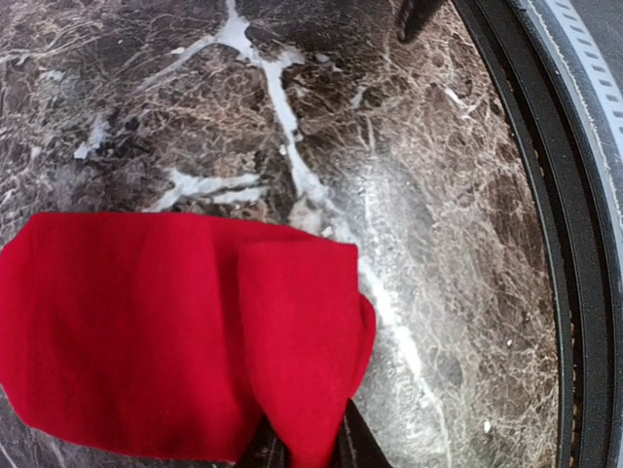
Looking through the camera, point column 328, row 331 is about 8.0 cm away.
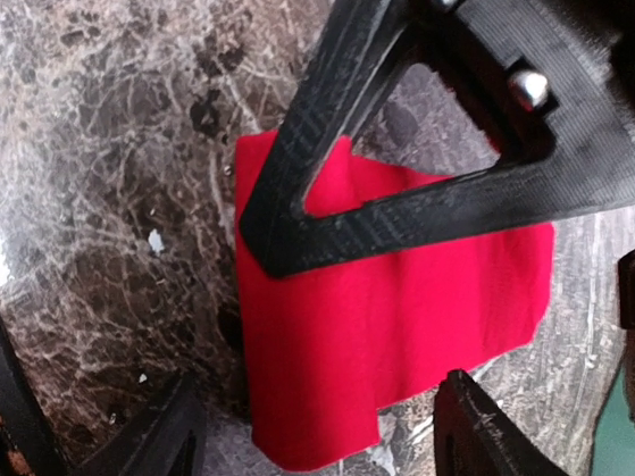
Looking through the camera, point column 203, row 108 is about 9.1 cm away.
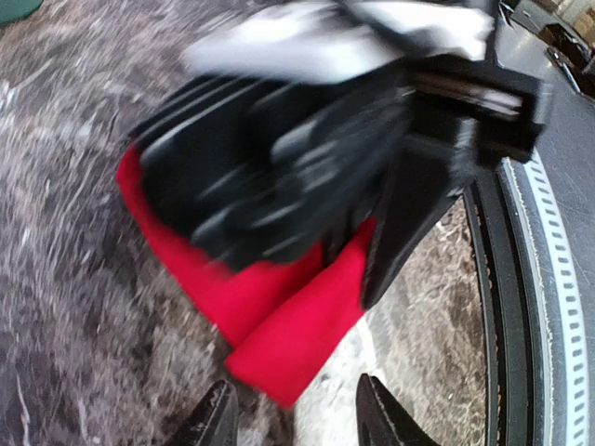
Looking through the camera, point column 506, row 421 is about 13.5 cm away.
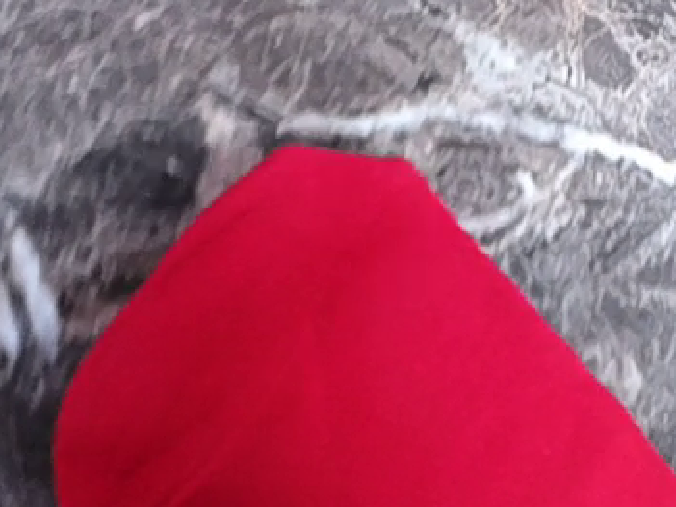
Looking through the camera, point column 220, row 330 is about 9.0 cm away.
